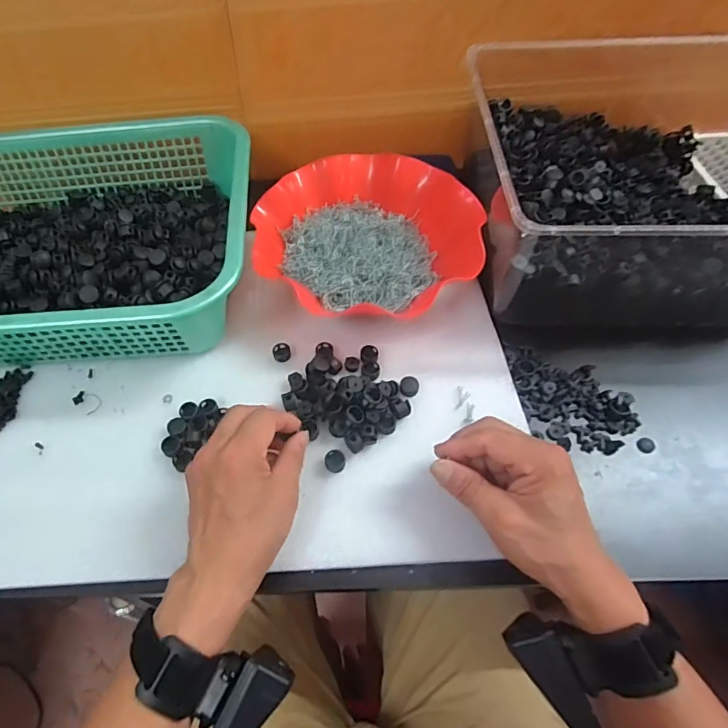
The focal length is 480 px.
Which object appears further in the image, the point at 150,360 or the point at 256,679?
the point at 150,360

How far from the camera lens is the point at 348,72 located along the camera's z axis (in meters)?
0.561

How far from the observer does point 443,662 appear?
47.2 cm

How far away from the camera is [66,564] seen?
0.362 m

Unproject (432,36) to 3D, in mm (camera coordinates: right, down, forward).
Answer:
(72, -365, 540)

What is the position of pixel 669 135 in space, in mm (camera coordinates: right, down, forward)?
(368, -282, 636)

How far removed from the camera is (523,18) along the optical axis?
0.538 m

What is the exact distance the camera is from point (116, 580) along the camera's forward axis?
36.0 cm

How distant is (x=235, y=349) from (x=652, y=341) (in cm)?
41.4

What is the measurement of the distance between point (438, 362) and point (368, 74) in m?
0.363

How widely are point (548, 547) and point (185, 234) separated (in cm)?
44.0

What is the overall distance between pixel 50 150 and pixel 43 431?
1.147ft

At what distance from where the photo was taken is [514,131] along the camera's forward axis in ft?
1.896

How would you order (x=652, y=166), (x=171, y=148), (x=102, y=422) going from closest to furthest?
(x=102, y=422), (x=171, y=148), (x=652, y=166)

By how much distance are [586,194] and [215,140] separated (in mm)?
414

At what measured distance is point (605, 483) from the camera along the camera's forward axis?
42.3cm

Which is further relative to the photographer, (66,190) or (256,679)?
(66,190)

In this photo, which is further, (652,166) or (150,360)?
(652,166)

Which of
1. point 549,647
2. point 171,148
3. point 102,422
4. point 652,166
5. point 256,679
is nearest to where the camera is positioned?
point 256,679

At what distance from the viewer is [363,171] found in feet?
1.783

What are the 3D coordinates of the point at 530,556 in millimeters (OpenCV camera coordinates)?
(105, 124, 335)

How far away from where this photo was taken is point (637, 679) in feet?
1.058

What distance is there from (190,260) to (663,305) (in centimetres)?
45.4
